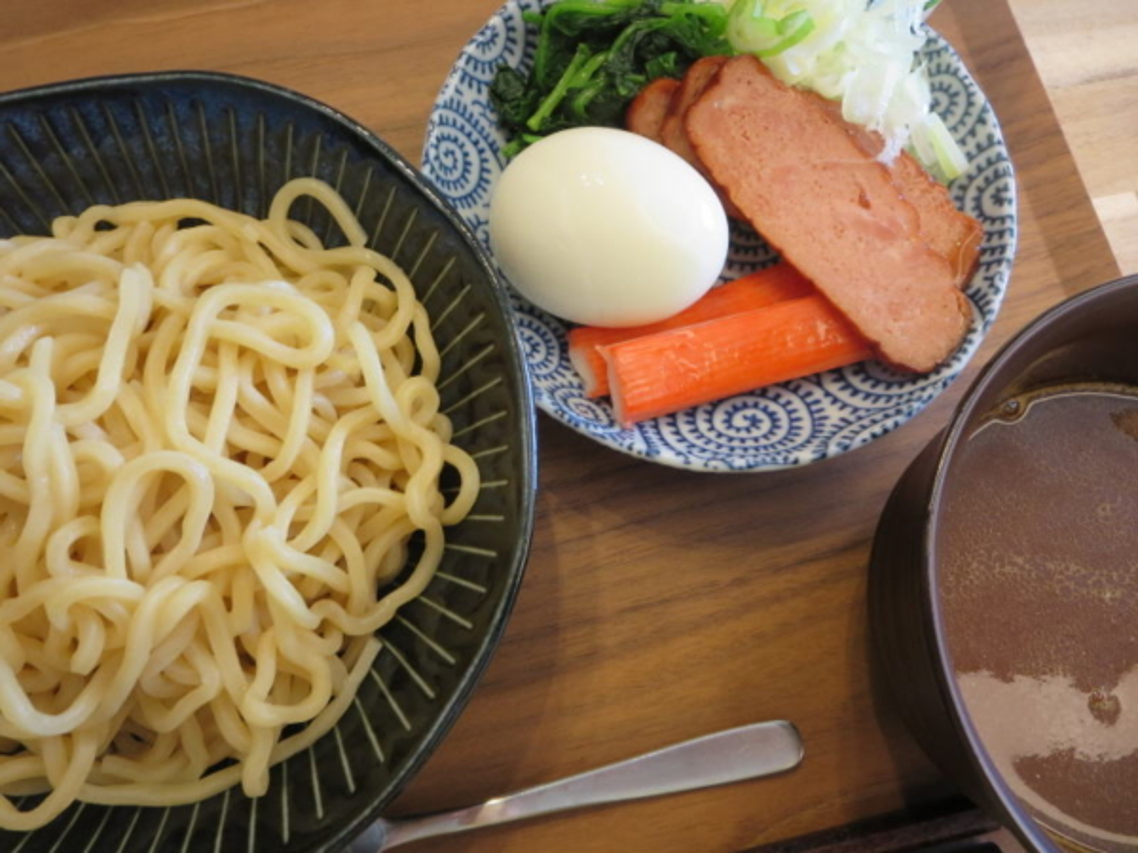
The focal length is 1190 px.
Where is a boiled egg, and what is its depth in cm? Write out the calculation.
Position in the image: (607, 228)
Edge pixels: (490, 203), (725, 254)
Apparent size = sqrt((725 - 490)**2 + (254 - 203)**2) = 240 px
Physical size ~ 5.7 cm
Distance = focal length * physical size / apparent size = 1190 * 5.7 / 240 = 28.3 cm
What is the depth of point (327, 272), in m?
0.258
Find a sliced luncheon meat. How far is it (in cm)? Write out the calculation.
Position in the image: (827, 211)
Edge pixels: (714, 82), (953, 351)
Apparent size = sqrt((953 - 714)**2 + (351 - 82)**2) = 360 px
Physical size ~ 9.2 cm
Distance = focal length * physical size / apparent size = 1190 * 9.2 / 360 = 30.4 cm
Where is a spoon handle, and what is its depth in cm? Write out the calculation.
Position in the image: (628, 781)
Edge pixels: (385, 838), (799, 740)
Apparent size = sqrt((799 - 385)**2 + (838 - 740)**2) = 425 px
Physical size ~ 8.9 cm
Distance = focal length * physical size / apparent size = 1190 * 8.9 / 425 = 24.9 cm
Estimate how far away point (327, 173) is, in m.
0.253
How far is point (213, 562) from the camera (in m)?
0.229
